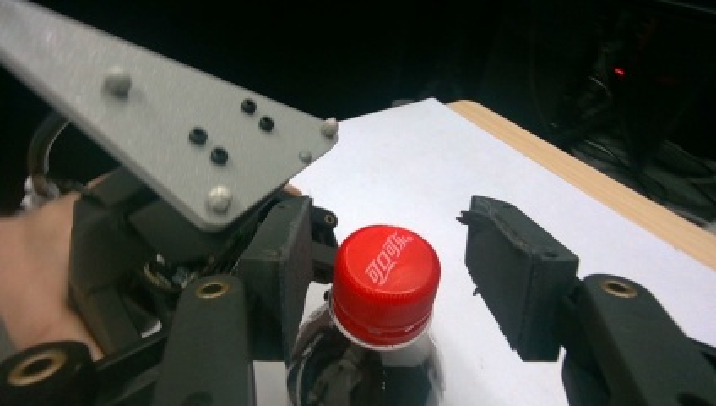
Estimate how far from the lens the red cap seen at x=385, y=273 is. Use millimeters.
105 millimeters

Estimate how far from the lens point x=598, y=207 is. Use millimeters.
429 millimeters

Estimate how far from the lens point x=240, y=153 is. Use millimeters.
102 millimeters

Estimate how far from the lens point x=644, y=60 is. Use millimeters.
1538 millimeters

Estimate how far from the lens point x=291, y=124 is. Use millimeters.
116 millimeters

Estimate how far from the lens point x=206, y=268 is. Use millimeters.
135 millimeters

